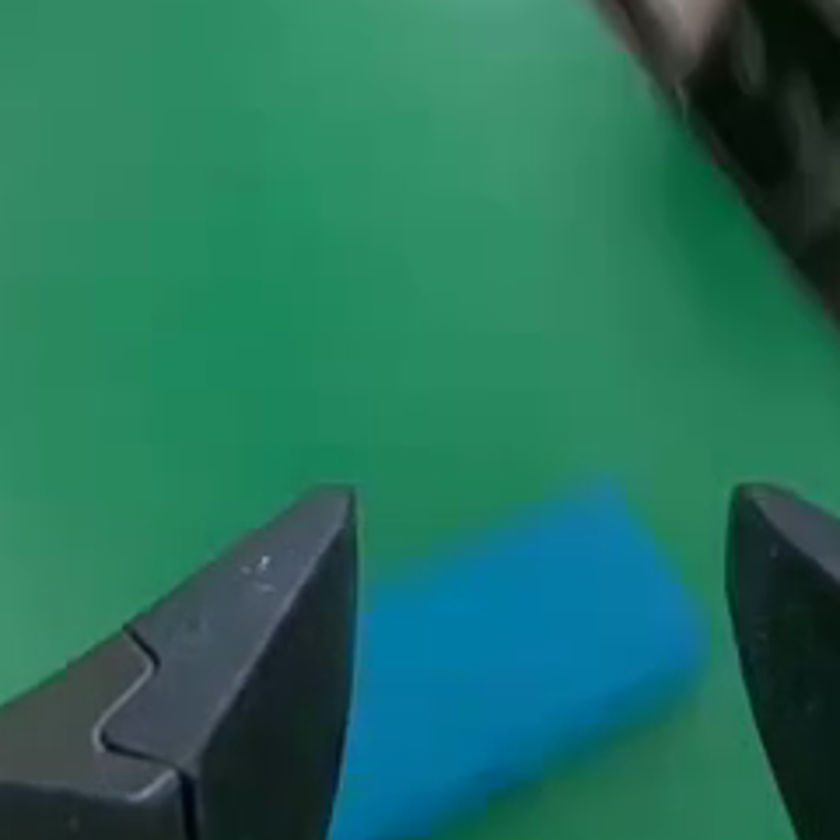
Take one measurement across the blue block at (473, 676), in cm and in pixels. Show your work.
Physical size ≈ 3.2 cm
Endpoints: (413, 570), (531, 777)
Size in the image = sqrt((531 - 413)^2 + (777 - 570)^2) = 238 px
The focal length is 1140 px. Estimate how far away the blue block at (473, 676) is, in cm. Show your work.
Depth = focal length * physical size / size in the image = 1140 * 3.2 / 238 = 15.3 cm
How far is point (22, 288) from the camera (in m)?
0.194
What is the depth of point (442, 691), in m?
0.149
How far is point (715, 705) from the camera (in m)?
0.167
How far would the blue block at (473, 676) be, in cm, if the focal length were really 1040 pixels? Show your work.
Depth = focal length * physical size / size in the image = 1040 * 3.2 / 238 = 14.0 cm
